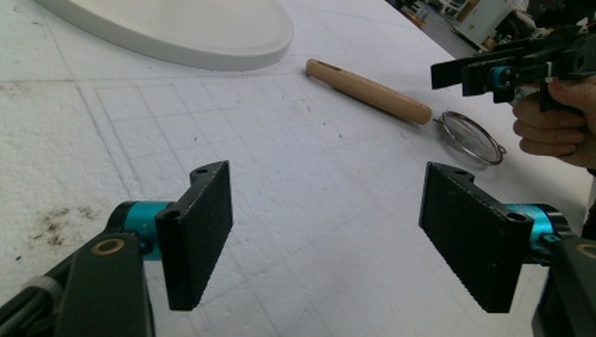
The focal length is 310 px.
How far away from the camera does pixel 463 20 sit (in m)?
3.856

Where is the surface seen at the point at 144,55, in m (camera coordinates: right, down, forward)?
(-0.094, -0.069, 0.184)

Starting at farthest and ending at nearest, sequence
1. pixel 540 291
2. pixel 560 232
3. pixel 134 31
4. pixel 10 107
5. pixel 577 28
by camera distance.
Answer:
pixel 577 28 → pixel 540 291 → pixel 134 31 → pixel 10 107 → pixel 560 232

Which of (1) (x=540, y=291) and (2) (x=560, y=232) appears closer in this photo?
(2) (x=560, y=232)

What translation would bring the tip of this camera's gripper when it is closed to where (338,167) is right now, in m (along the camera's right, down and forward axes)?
(0.016, -0.008, 0.084)

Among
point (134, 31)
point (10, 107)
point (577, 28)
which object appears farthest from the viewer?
point (577, 28)

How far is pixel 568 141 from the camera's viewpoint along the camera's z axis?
0.273 meters

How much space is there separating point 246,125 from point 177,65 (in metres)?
0.061

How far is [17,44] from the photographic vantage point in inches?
5.85

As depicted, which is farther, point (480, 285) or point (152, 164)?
point (152, 164)

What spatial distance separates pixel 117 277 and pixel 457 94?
460mm

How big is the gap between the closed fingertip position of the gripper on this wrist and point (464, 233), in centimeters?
4.9

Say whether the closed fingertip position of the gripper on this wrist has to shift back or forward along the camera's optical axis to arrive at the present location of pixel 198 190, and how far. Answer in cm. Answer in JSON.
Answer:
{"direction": "back", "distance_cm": 3.9}

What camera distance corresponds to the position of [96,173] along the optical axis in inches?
4.90

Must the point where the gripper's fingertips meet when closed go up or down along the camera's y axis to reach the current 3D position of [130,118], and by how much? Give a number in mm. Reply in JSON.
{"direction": "up", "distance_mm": 32}

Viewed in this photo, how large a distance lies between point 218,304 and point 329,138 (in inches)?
5.30

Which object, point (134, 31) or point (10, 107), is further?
point (134, 31)

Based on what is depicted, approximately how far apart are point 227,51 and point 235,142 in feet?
0.250

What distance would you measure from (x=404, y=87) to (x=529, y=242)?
303 millimetres

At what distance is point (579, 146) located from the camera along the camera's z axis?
0.277m

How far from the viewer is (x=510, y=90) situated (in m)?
0.280

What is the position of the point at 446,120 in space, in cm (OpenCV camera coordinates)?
(15.2, -5.0, 31.3)

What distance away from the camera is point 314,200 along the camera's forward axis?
6.66 inches

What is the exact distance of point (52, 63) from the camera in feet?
0.492

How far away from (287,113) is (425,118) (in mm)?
138

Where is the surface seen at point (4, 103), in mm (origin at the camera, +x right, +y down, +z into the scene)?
(-122, -27, 127)

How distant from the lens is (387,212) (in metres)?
0.190
